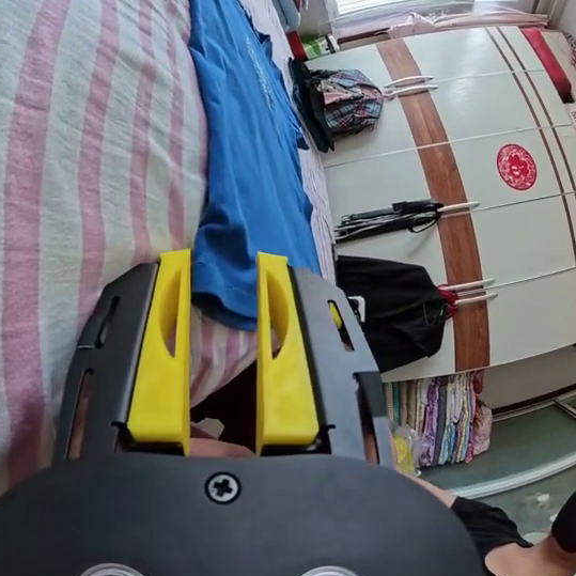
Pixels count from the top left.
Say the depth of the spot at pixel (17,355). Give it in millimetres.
78 mm
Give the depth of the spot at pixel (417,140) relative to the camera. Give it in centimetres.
214.3 cm
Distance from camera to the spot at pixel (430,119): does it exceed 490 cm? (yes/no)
No
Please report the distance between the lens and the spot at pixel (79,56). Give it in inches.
3.9 in
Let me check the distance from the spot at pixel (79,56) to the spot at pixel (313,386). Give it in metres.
0.185 m
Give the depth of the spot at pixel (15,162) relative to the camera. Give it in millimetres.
74 mm
